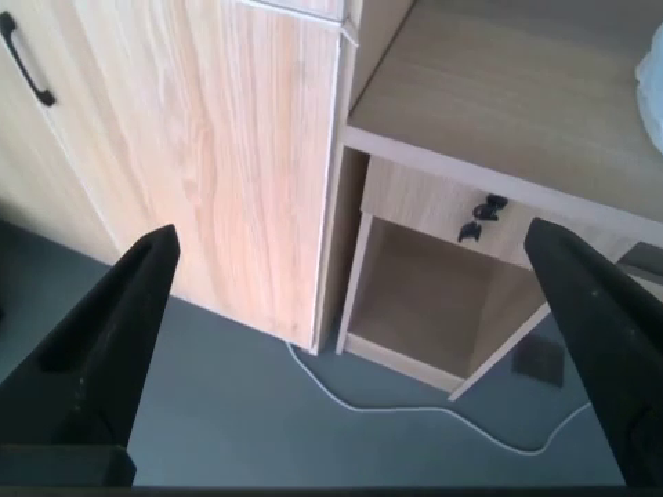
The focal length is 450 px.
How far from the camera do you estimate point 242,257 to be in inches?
29.32

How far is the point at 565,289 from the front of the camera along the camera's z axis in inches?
4.38

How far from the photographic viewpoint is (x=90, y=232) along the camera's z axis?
2.955 ft

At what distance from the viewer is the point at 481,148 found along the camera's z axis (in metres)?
0.467

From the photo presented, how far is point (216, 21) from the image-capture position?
0.415 meters

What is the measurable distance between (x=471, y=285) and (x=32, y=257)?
1.063 m

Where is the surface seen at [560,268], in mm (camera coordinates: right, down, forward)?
(56, 5, 113)

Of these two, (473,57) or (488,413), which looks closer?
(473,57)

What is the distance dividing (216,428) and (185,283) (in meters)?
0.316

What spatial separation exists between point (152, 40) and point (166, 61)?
23mm

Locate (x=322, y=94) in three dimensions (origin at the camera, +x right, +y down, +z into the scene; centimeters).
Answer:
(-0.8, -14.8, 44.0)

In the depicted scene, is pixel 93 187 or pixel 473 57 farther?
pixel 93 187

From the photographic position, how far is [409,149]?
1.530ft

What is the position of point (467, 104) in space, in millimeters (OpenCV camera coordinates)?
(149, -157, 504)

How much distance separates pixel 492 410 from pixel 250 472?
54.8 centimetres

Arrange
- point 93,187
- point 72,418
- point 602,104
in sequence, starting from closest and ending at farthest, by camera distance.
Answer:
point 72,418
point 602,104
point 93,187

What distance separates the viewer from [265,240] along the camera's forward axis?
67.9 centimetres

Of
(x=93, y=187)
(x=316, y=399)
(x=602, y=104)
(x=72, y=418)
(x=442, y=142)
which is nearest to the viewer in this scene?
(x=72, y=418)

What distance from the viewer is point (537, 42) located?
586 millimetres

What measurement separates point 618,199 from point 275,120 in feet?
1.138

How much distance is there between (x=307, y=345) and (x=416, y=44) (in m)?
0.618

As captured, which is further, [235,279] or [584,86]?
[235,279]

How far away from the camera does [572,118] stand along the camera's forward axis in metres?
0.506
